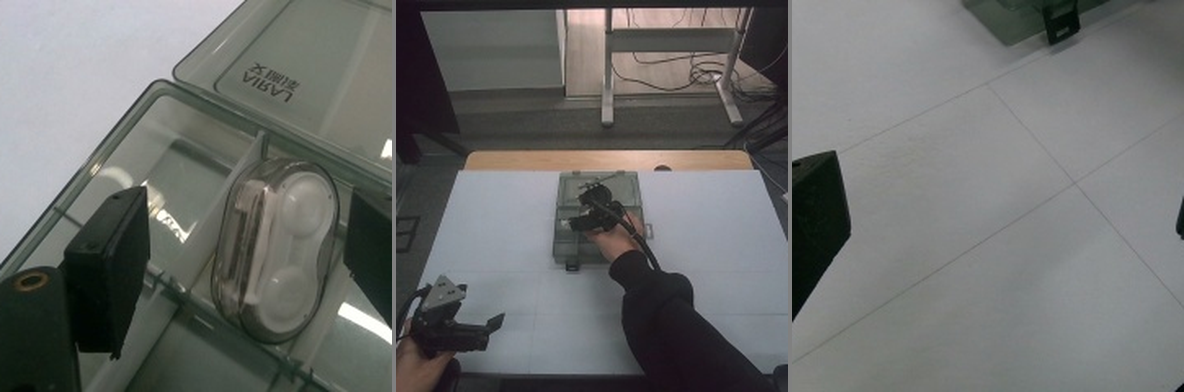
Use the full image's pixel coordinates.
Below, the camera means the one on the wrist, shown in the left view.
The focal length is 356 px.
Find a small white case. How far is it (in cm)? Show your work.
Position in the image: (278, 245)
Edge pixels: (257, 338), (291, 158)
Size in the image = √((291 − 257)² + (338 − 158)²) = 183 px
Real size ≈ 6.0 cm
Depth = focal length × real size ÷ size in the image = 356 × 6.0 ÷ 183 = 11.7 cm
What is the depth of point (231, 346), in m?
0.137
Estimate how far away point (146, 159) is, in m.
0.171
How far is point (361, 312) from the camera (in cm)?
13.9
